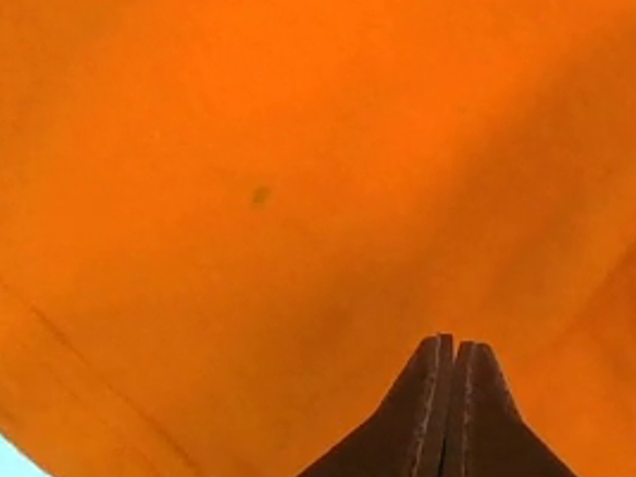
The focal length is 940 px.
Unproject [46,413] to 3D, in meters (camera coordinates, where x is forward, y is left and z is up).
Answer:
(0.208, 0.055, -0.037)

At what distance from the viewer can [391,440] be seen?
0.101 metres

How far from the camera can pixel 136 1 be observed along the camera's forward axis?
17.9cm

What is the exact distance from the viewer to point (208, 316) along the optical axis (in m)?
0.195

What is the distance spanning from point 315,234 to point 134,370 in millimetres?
49

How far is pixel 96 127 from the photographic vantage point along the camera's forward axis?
18.9 cm

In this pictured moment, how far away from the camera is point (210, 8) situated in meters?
0.176

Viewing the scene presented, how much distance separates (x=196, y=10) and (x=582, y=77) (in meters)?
0.071

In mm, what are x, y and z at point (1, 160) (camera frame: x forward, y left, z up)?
(195, 60, 15)

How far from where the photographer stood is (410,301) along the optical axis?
0.594ft

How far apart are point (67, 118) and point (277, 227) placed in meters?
0.045

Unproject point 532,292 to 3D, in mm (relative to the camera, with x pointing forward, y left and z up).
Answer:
(172, -40, -10)

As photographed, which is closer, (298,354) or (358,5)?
(358,5)

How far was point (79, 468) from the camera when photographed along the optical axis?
210mm

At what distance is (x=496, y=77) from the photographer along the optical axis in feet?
0.541

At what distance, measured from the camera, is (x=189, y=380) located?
199 millimetres

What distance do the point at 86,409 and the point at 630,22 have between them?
0.441ft

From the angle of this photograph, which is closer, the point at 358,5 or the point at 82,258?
the point at 358,5

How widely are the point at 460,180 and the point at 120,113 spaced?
0.066 metres

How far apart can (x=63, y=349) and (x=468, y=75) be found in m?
0.101
